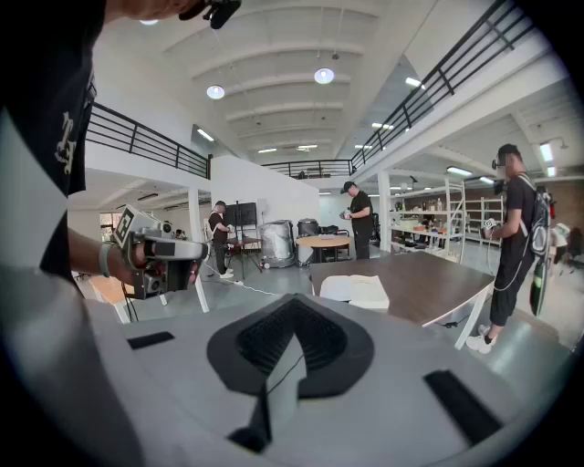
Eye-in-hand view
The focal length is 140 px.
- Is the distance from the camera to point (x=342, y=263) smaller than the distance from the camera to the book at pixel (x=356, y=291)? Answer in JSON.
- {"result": false}
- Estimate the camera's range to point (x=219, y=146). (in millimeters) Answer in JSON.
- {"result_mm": 6750}
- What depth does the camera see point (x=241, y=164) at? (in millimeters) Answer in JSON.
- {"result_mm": 4485}
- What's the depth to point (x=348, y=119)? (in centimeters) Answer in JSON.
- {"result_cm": 485.8}
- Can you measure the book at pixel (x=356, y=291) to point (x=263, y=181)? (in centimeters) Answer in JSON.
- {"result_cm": 455.2}
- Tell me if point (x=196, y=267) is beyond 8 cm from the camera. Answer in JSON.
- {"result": true}
